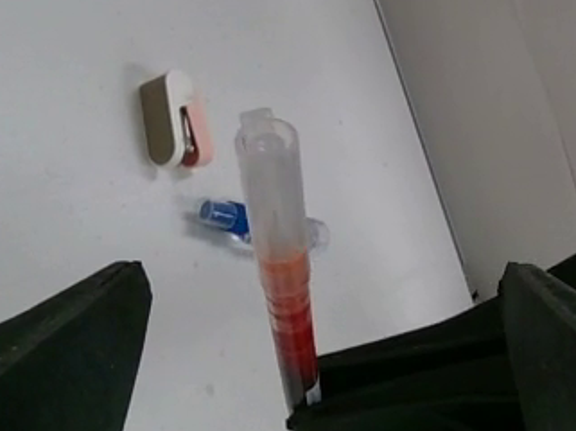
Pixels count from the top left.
Right now, the pink-capped dark tube at pixel (296, 322) is 0.014 metres from the gripper tips.
